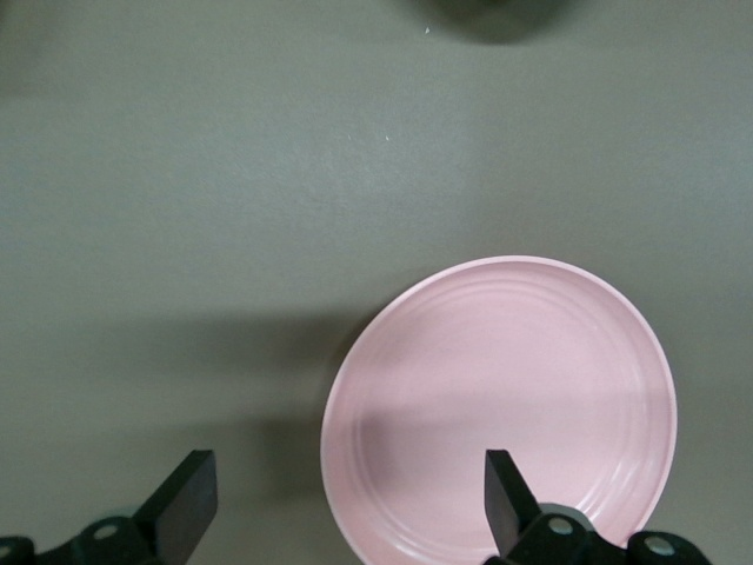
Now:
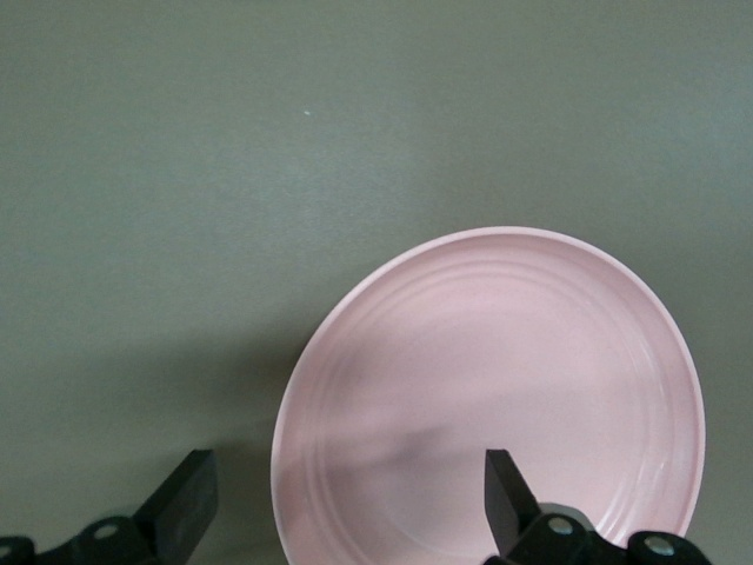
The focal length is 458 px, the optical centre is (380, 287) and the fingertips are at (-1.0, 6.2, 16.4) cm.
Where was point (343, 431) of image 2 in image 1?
[379, 401]
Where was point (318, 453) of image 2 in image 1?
[358, 418]
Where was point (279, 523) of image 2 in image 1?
[324, 473]
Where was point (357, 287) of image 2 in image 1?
[410, 289]
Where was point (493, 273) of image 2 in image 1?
[519, 292]
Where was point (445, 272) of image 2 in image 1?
[480, 285]
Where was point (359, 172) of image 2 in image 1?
[422, 193]
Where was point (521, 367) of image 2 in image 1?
[530, 371]
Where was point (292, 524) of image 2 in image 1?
[334, 474]
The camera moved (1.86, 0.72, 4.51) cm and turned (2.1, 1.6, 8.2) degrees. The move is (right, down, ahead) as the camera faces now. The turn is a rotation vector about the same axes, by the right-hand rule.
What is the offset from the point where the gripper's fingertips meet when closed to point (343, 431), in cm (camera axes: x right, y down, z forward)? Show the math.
Match in image 1: (379, 401)
Lens distortion: small
With the camera's turn undone = (379, 401) rotated by (-2.1, -1.6, -8.2) degrees = (384, 419)
Parallax in x = 384 - 343 = 41 px
Pixels from centre = 384 - 380 = 4 px
Depth = (focal length * move right - pixels from centre * move ahead) / parallax = (458 * 1.86 - 4 * 4.51) / 41 = (851.88 - 18.04) / 41 = 833.84 / 41 = 20.3 cm
Right of the camera = (x - centre x) * depth / focal length = (343 - 380) * 20.3 / 458 = -1.6 cm
Down from the camera = (y - centre y) * depth / focal length = (431 - 287) * 20.3 / 458 = 6.4 cm
From the fingertips = (right, down, depth) - fingertips = (-1.6, 6.4, 20.3) - (-1.0, 6.2, 16.4) = (-0.6, 0.2, 3.9) cm
Is that point where the fingertips would close? no
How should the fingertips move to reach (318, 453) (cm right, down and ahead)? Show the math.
Match in image 1: (358, 418)
Lens distortion: small
With the camera's turn undone = (358, 418) rotated by (-2.1, -1.6, -8.2) degrees = (365, 439)
Parallax in x = 365 - 318 = 47 px
Pixels from centre = 365 - 380 = -15 px
Depth = (focal length * move right - pixels from centre * move ahead) / parallax = (458 * 1.86 - (-15) * 4.51) / 47 = (851.88 - (-67.65)) / 47 = 919.53 / 47 = 19.6 cm
Right of the camera = (x - centre x) * depth / focal length = (318 - 380) * 19.6 / 458 = -2.7 cm
Down from the camera = (y - centre y) * depth / focal length = (453 - 287) * 19.6 / 458 = 7.1 cm
From the fingertips = (right, down, depth) - fingertips = (-2.7, 7.1, 19.6) - (-1.0, 6.2, 16.4) = (-1.7, 0.9, 3.2) cm
Is that point where the fingertips would close? no
